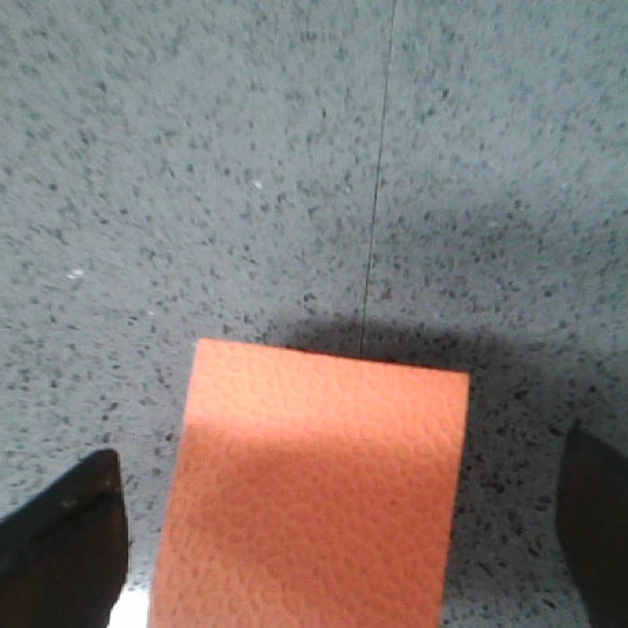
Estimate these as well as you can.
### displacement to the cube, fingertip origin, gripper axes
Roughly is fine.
1 centimetre to the left, 1 centimetre down and 2 centimetres forward

